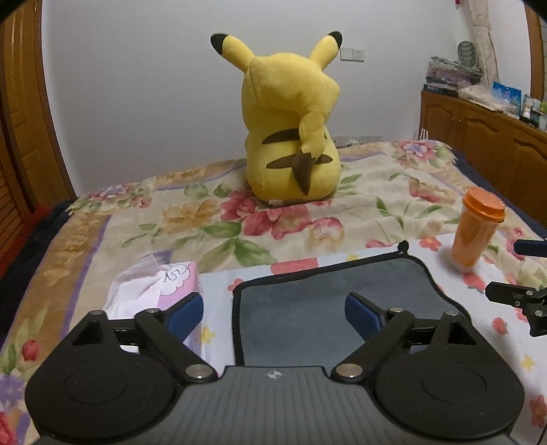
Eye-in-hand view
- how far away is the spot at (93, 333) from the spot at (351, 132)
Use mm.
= 1788
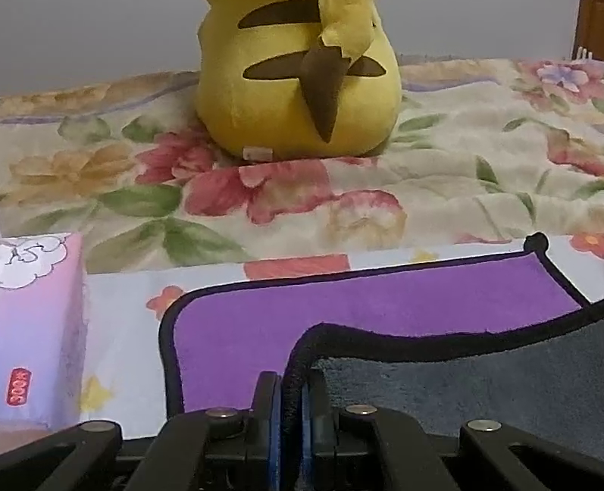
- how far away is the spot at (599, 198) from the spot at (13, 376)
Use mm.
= 598
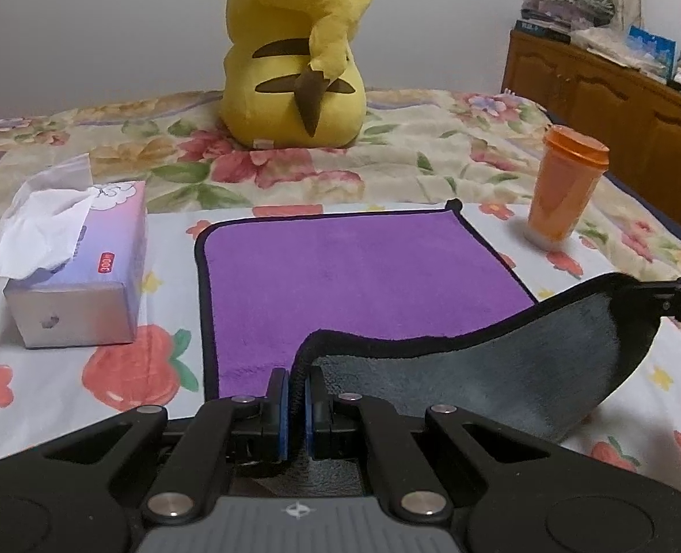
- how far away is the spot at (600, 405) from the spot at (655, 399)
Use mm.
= 73
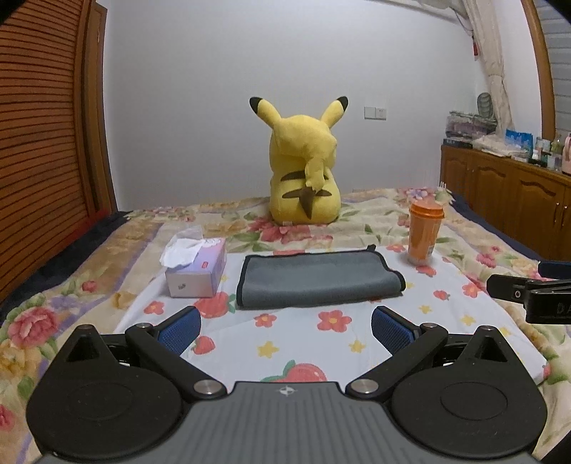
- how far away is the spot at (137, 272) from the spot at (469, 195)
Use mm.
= 1946
